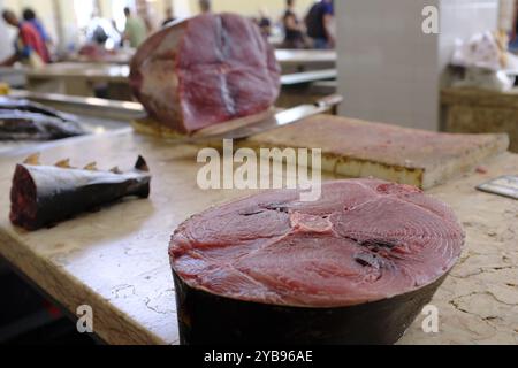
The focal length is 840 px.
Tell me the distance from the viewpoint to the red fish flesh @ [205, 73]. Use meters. Around 1.83 m.
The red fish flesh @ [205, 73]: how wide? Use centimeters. Around 33 cm across.
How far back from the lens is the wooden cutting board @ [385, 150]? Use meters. Its depth is about 1.56 m.
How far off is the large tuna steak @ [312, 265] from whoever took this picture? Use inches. About 41 in.
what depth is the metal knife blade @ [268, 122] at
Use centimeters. Close to 182 cm.
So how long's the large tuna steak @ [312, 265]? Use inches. 14 in or so.
